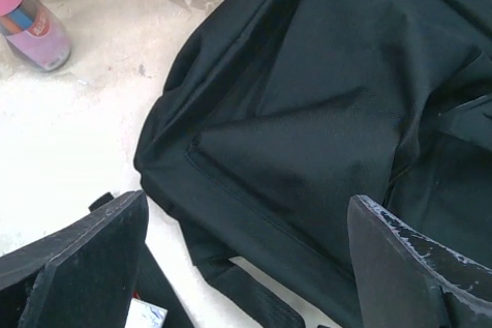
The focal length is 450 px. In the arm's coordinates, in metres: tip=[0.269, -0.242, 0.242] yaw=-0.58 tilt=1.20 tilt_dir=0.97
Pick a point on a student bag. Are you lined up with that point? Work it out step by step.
Student bag: pixel (342, 86)
Going straight down, the gripper lands at: (243, 251)
Error right in the image ≈ 0.070 m
Error up in the image ≈ 0.118 m
Image right, in the arm's axes = (cos(yaw), sin(yaw)) = (cos(-0.58), sin(-0.58)) = (0.836, -0.548)
Image up, in the arm's axes = (-sin(yaw), cos(yaw)) = (0.548, 0.836)
Move = error right · image right + error up · image up = 0.070 · (0.836, -0.548) + 0.118 · (0.548, 0.836) = (0.123, 0.060) m
Target = tip + move = (0.269, -0.242) + (0.123, 0.060) = (0.392, -0.182) m
Distance to move = √(0.123² + 0.060²) = 0.137 m
Lined up (within 0.02 m)? 0.137 ≥ 0.02, so no
